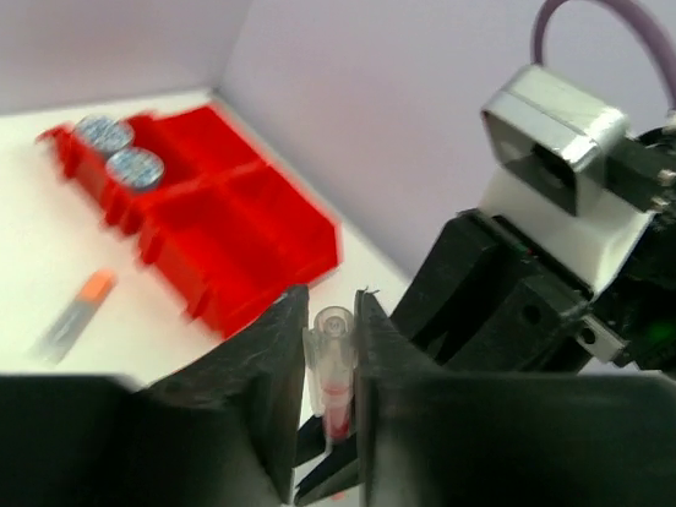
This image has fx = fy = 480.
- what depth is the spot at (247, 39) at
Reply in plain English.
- About 865 millimetres.
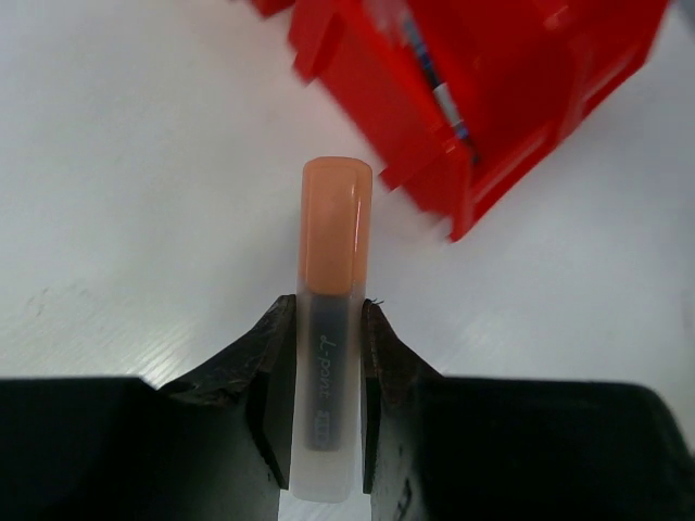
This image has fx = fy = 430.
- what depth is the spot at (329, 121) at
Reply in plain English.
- About 279 millimetres.
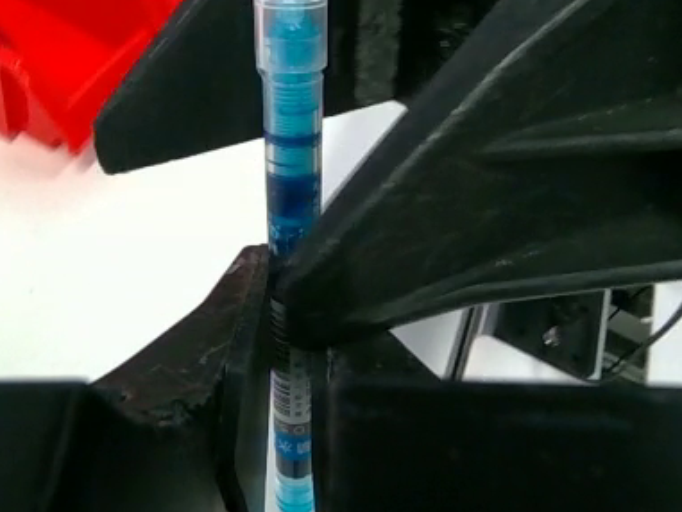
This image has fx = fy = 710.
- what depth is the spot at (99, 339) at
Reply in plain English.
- About 392 millimetres.
